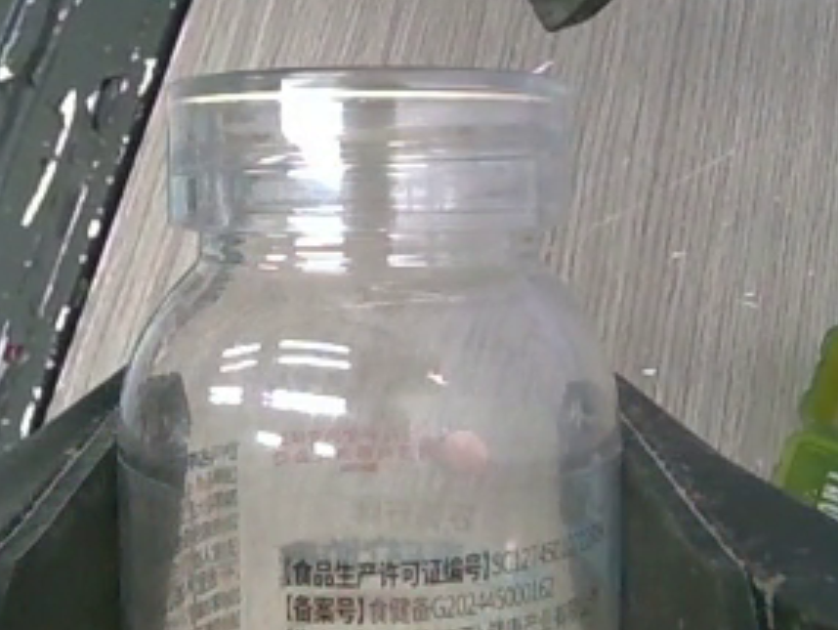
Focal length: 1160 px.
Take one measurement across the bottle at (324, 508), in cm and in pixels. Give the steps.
Physical size ≈ 4.7 cm
Opposite edges: (121, 508), (616, 508)
Size in the image = 616 - 121 = 495 px
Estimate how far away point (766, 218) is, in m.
0.319
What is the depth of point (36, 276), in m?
0.367
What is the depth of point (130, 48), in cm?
39.2
